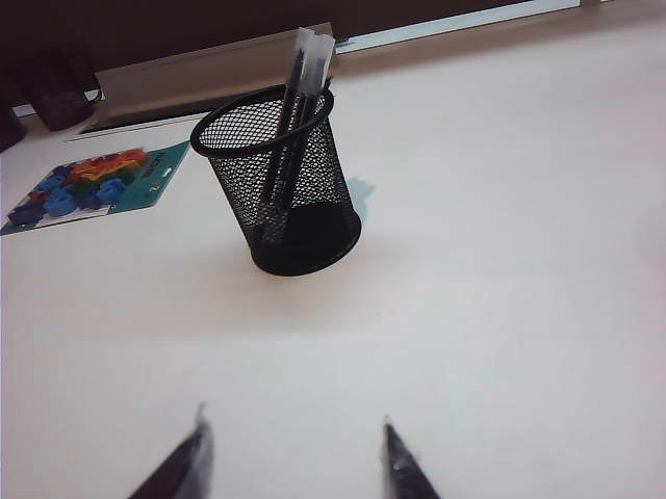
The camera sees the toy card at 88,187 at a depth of 485 mm.
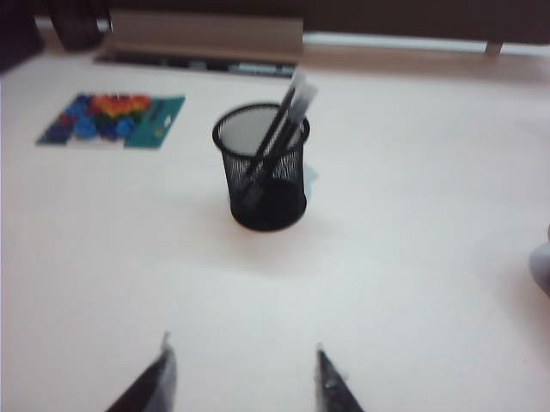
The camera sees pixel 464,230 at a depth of 393 mm.
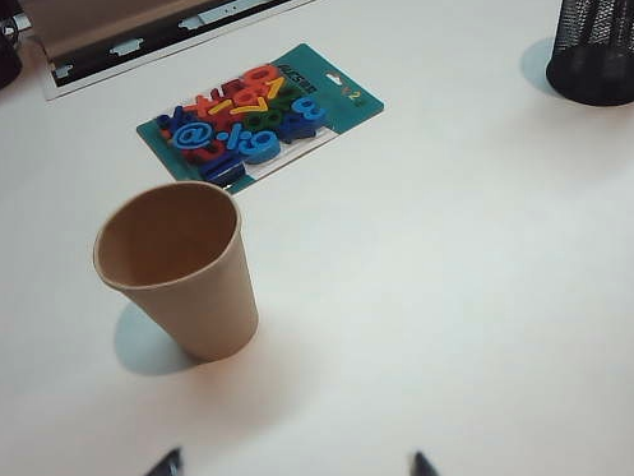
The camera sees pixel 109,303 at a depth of 400 mm.
